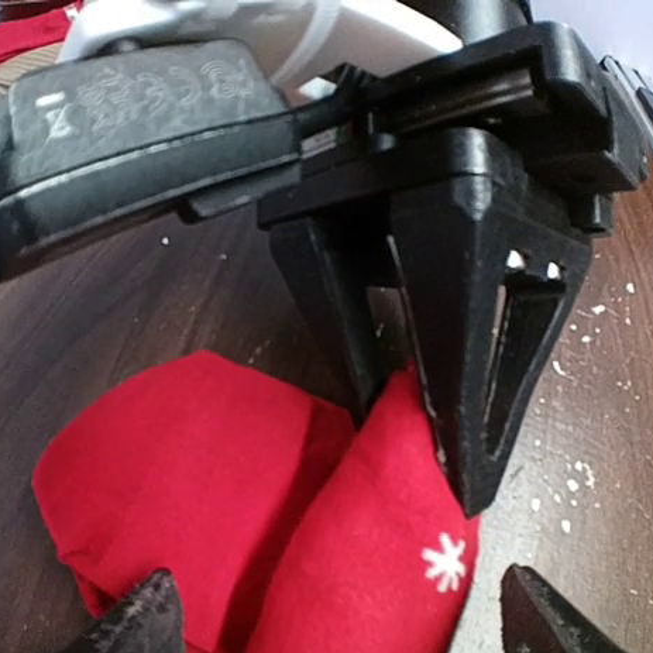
**Question:** Looking at the image, how far left or right of the fingertips is the red sock at pixel (373, 577)?
**Answer:** Right: 0.6 cm

